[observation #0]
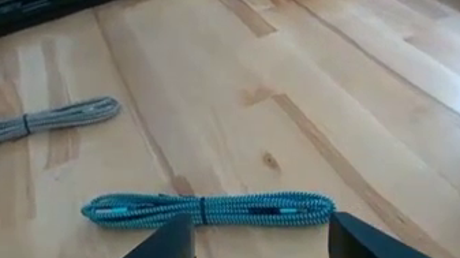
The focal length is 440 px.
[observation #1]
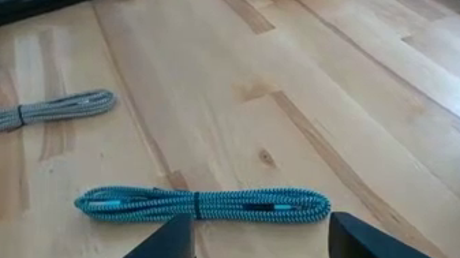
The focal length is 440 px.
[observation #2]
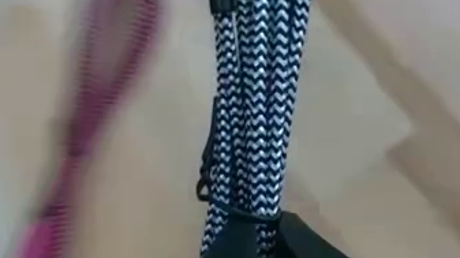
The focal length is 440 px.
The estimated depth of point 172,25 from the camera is 181 mm.
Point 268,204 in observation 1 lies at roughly 281 mm from the camera.
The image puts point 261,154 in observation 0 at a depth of 341 mm.
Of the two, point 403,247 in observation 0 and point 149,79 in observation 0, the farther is point 149,79 in observation 0.
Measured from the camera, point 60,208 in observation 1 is 319 mm away.
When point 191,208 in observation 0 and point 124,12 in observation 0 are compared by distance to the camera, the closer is point 191,208 in observation 0.
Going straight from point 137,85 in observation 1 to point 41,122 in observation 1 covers 92 mm.
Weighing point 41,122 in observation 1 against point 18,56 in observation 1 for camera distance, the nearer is point 41,122 in observation 1.
